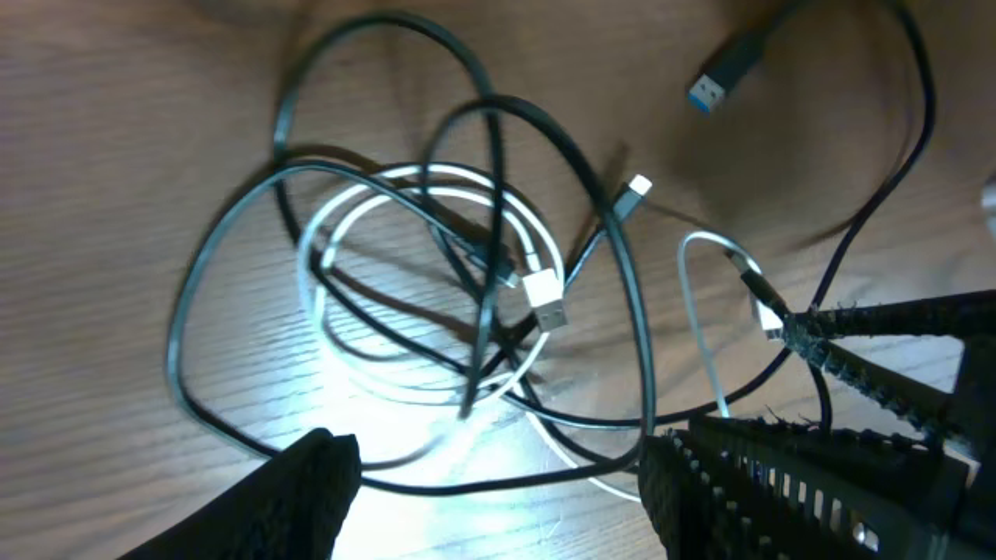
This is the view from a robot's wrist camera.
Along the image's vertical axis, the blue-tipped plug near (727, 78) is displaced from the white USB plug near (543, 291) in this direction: up.
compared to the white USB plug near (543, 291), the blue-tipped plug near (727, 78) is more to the right in this shot.
